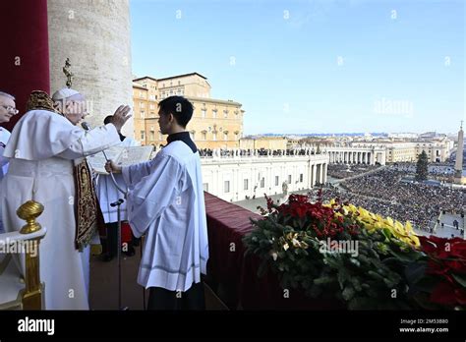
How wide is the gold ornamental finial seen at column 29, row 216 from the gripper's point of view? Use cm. The gold ornamental finial seen at column 29, row 216: about 12.3 centimeters.
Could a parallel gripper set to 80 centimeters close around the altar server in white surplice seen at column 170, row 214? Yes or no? Yes
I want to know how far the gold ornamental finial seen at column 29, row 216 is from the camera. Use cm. 171.0 centimeters, roughly.
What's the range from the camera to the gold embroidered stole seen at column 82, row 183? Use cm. About 223.7 centimeters.
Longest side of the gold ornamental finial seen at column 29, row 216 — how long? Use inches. close to 7.0 inches
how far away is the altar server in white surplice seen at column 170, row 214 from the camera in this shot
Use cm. 199.3 centimeters.
